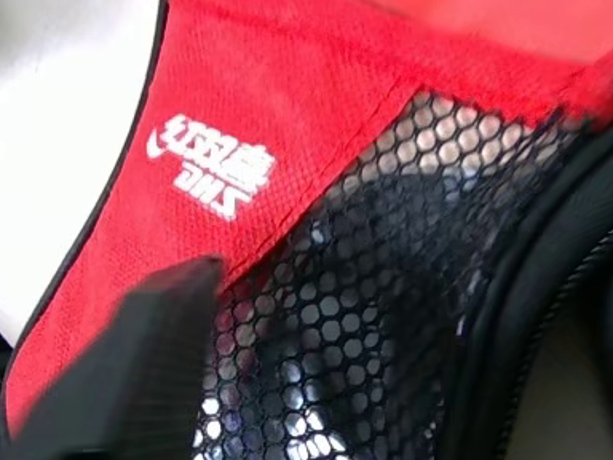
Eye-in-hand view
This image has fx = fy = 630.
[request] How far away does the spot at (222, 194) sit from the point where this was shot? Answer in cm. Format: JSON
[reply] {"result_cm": 12.5}
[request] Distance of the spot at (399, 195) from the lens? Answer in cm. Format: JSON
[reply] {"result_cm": 10.2}
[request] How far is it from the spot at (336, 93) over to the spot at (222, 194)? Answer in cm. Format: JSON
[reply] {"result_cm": 3.0}
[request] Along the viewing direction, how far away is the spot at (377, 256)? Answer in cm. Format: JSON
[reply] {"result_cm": 10.2}
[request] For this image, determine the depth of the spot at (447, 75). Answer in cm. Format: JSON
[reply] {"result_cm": 10.0}
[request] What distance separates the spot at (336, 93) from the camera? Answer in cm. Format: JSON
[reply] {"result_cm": 11.5}
